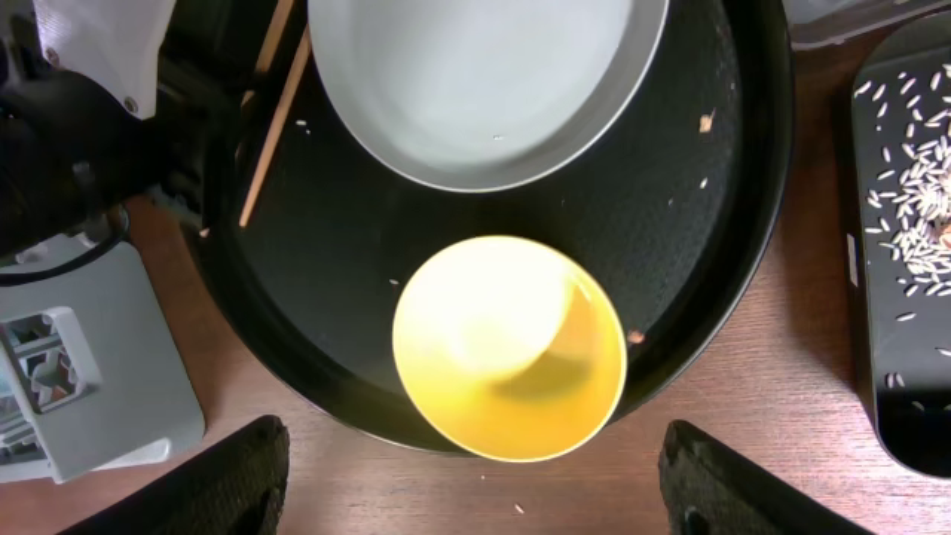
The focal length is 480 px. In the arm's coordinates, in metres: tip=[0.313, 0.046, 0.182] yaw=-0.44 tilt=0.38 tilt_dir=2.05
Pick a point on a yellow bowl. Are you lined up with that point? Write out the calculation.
Yellow bowl: pixel (510, 348)
Where the gripper would land: (570, 273)
Gap right in the image ~ -0.035 m
Gap up in the image ~ -0.052 m
Image right, in the arm's axes = (cos(yaw), sin(yaw)) = (cos(-0.44), sin(-0.44)) = (0.905, -0.426)
Image up, in the arm's axes = (-sin(yaw), cos(yaw)) = (0.426, 0.905)
Move = gap right * image right + gap up * image up = -0.035 * (0.905, -0.426) + (-0.052) * (0.426, 0.905) = (-0.054, -0.032) m
New position = tip + move = (0.313, 0.046) + (-0.054, -0.032) = (0.259, 0.014) m
Distance to move = sqrt((-0.054)**2 + (-0.032)**2) = 0.063 m
Lined up (within 0.02 m)? 0.063 >= 0.02, so no
